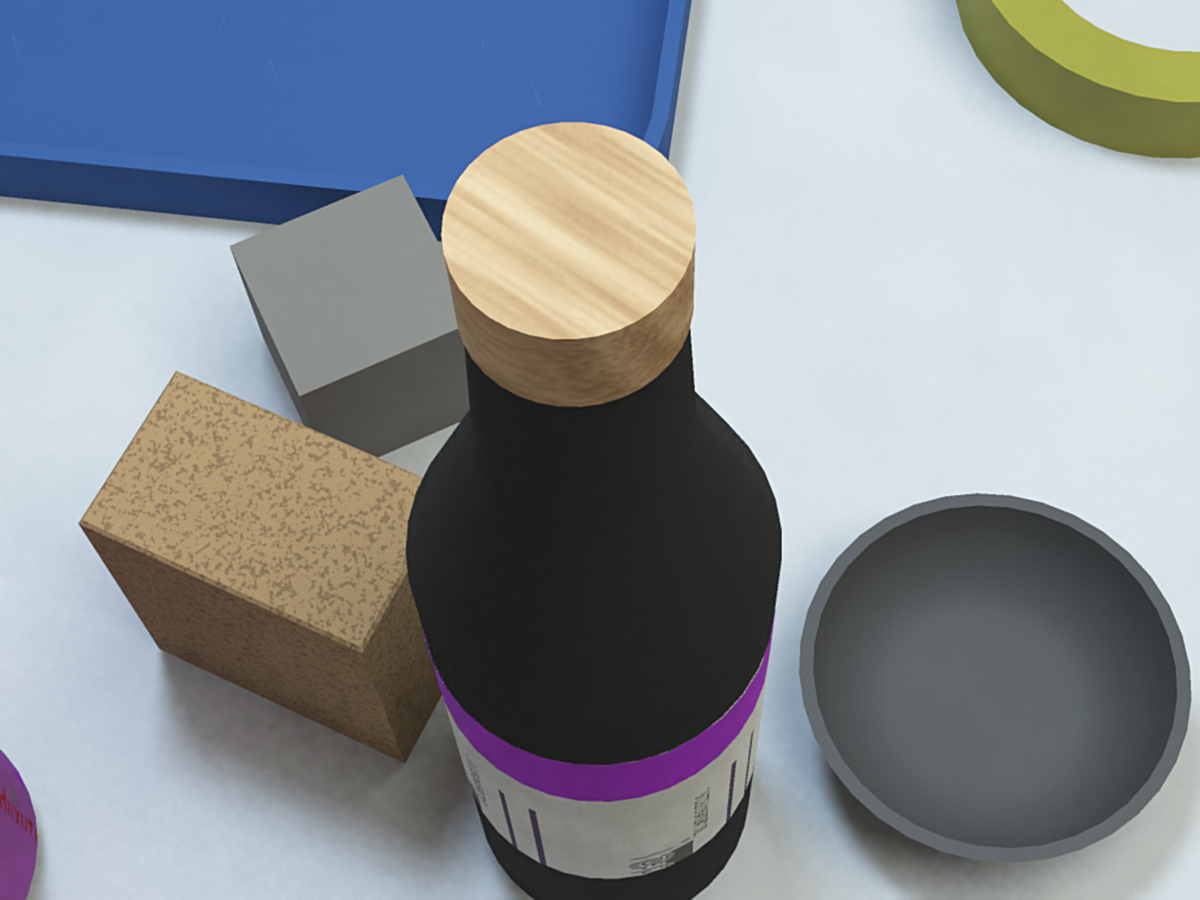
**Question:** How far away does the block at (360, 319) sit from the point where this was shot? [centimetres] Format: JSON
**Answer:** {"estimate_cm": 45}

**Question:** How far away does the bottle at (592, 530) sit from the point where this was shot? [centimetres] Format: JSON
**Answer:** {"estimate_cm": 28}

**Question:** How far away does the point at (456, 417) sit from the point where this was shot? [centimetres] Format: JSON
**Answer:** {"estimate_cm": 48}

